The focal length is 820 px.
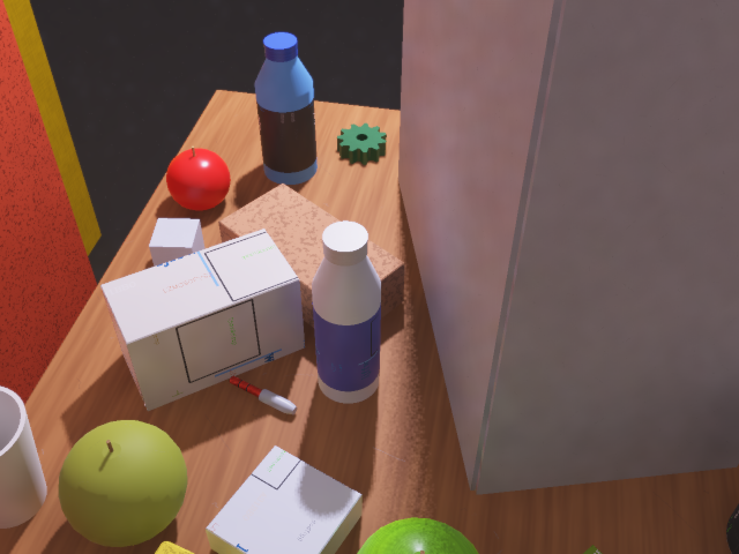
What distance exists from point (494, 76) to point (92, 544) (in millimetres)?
396

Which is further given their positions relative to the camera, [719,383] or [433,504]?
[433,504]

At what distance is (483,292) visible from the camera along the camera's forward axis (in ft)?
1.588

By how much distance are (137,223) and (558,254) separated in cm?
48.2

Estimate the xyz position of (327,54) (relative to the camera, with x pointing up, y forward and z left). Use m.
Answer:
(0.738, 2.721, 0.140)

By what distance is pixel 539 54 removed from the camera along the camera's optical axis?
1.121 ft

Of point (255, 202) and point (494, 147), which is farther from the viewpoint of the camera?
point (255, 202)

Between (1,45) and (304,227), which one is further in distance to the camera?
(1,45)

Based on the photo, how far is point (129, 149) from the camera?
2.345 metres

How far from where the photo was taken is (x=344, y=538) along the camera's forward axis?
0.548 metres

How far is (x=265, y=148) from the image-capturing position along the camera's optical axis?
800mm

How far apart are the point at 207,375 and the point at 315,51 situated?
7.431 feet

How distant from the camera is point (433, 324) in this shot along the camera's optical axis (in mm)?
678

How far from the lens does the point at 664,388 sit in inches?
20.02

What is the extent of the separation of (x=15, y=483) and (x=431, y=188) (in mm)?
357

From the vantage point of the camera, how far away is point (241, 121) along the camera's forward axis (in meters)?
0.896

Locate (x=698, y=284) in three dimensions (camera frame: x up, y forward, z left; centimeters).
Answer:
(-0.4, 44.3, -17.7)

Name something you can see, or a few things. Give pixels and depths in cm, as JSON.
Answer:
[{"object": "box", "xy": [285, 511], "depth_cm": 53.3}, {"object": "bottle", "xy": [285, 112], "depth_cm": 75.8}]
